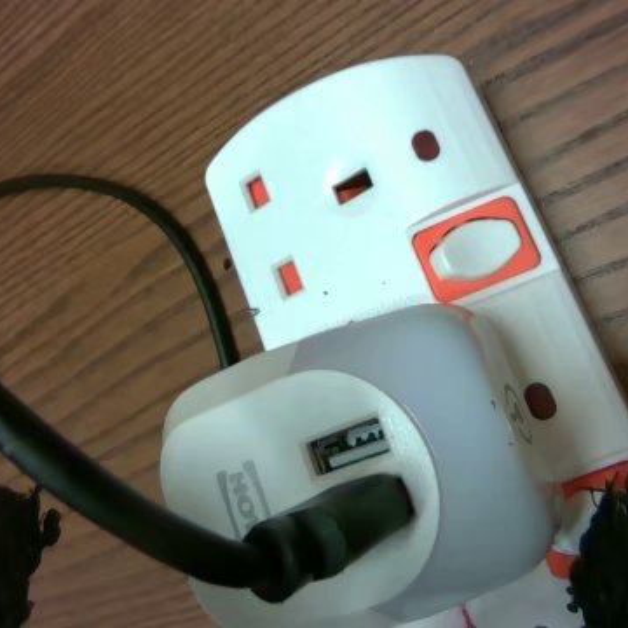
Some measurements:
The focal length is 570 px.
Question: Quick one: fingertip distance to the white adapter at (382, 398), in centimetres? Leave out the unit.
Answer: 2.8

